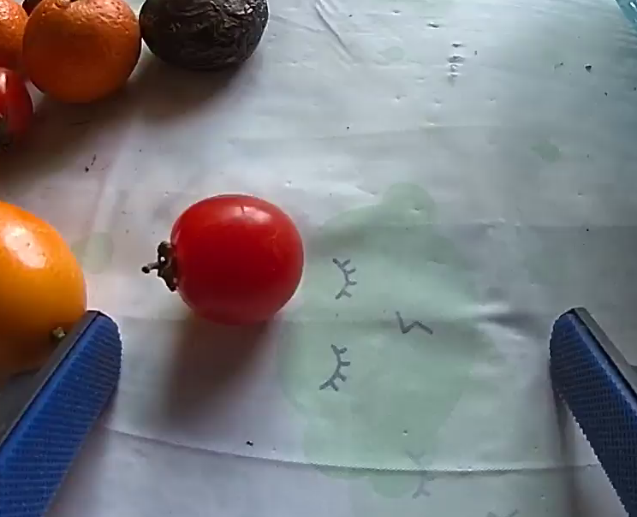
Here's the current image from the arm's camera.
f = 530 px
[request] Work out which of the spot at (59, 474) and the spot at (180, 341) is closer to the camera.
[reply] the spot at (59, 474)
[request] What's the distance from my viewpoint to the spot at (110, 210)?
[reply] 0.135 m
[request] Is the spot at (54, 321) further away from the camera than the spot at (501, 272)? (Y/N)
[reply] N
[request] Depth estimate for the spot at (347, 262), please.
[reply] 0.126 m
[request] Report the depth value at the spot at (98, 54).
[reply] 0.136 m
